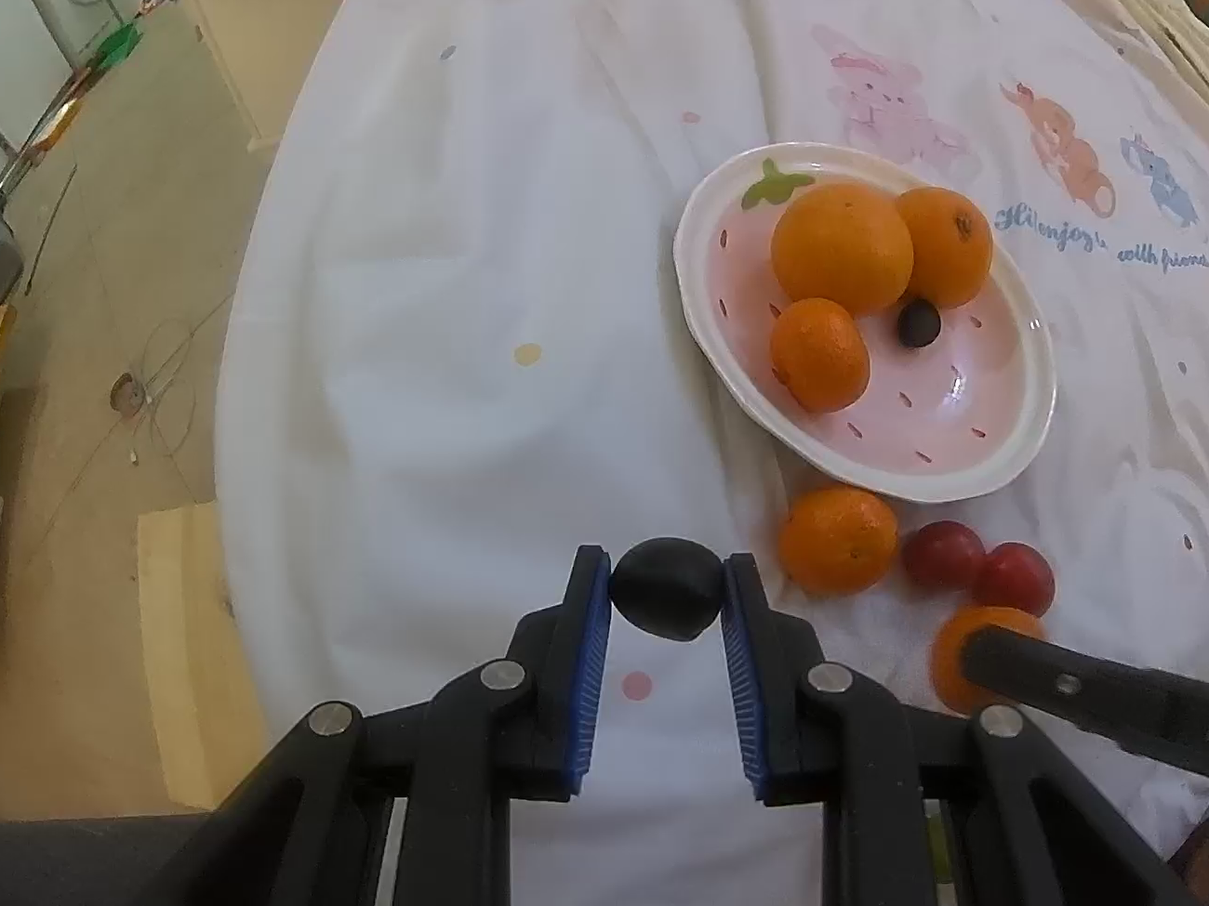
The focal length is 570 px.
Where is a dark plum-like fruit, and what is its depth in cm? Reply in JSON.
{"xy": [665, 592], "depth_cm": 11.2}
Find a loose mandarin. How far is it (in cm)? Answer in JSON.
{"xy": [837, 539], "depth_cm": 18.7}
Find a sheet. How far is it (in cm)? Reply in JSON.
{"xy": [474, 293], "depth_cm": 20.7}
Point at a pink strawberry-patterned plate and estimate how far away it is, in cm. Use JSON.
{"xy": [995, 479], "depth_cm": 20.8}
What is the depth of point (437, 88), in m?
0.23
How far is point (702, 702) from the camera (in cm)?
17.9
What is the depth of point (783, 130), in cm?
29.1
